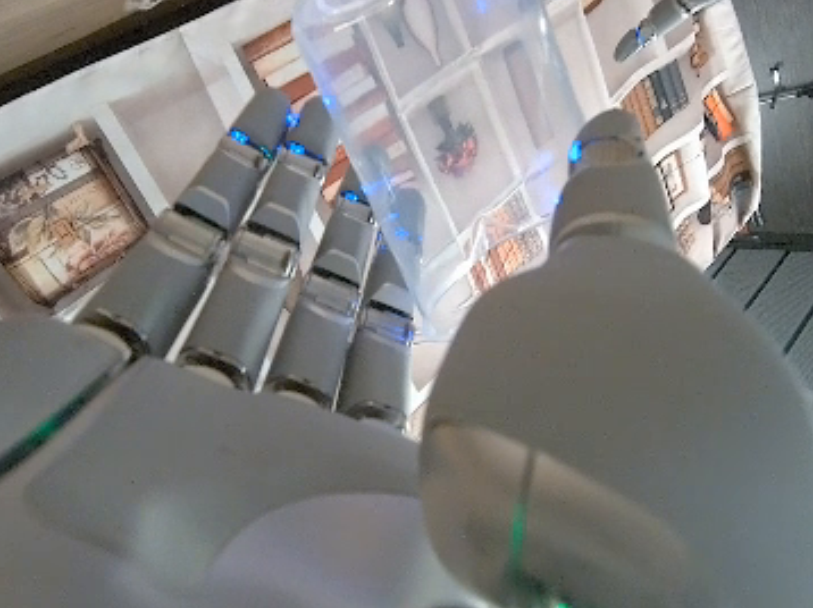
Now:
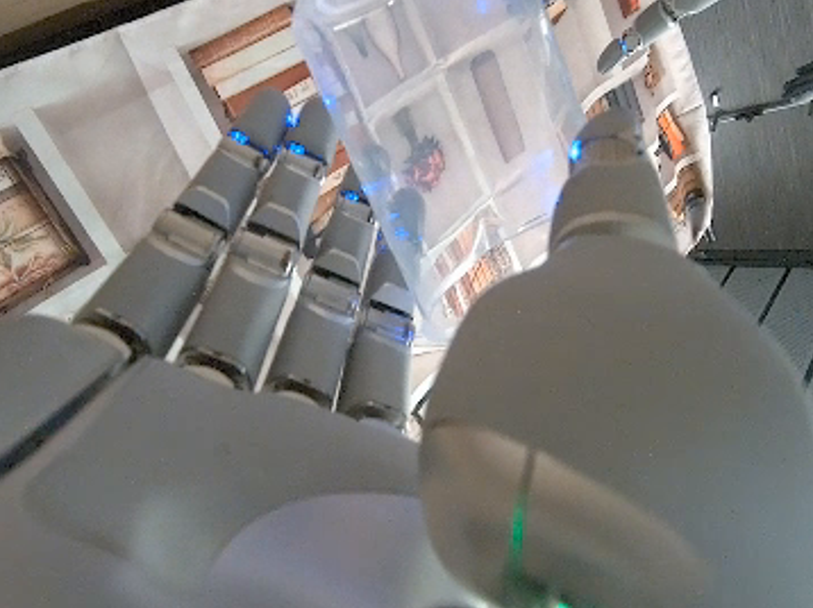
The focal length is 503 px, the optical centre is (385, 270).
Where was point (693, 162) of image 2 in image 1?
[742, 144]
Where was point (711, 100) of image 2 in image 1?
[771, 76]
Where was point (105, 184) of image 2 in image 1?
[168, 170]
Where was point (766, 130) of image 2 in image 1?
out of view
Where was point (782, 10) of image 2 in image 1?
out of view
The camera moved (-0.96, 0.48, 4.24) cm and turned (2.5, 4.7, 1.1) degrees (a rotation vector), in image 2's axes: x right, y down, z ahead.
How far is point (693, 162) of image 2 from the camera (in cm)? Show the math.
In image 1: (742, 144)
Lens distortion: small, but non-square pixels can throw off triangulation
Depth ≈ 115.7 cm
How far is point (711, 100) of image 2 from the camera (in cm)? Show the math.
In image 1: (771, 76)
Lens distortion: small, but non-square pixels can throw off triangulation
Depth ≈ 194.8 cm
